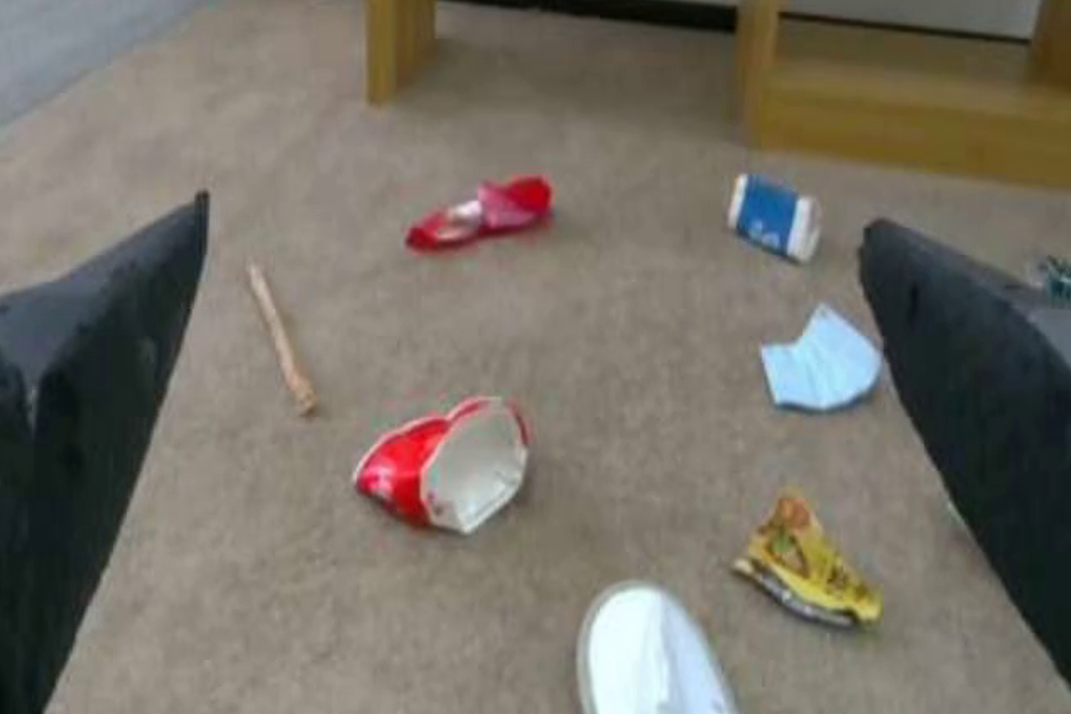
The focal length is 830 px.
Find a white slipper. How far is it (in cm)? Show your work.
Position in the image: (656, 699)
Endpoints: (585, 713), (718, 669)
Size in the image = sqrt((718 - 585)^2 + (713 - 669)^2) = 140 px
Physical size: about 10.2 cm
Depth = focal length * physical size / size in the image = 830 * 10.2 / 140 = 60.5 cm
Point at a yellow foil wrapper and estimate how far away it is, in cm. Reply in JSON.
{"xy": [791, 556], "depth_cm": 69.1}
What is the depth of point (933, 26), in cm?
184.8
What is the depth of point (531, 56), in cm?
175.7
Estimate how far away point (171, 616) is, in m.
0.652
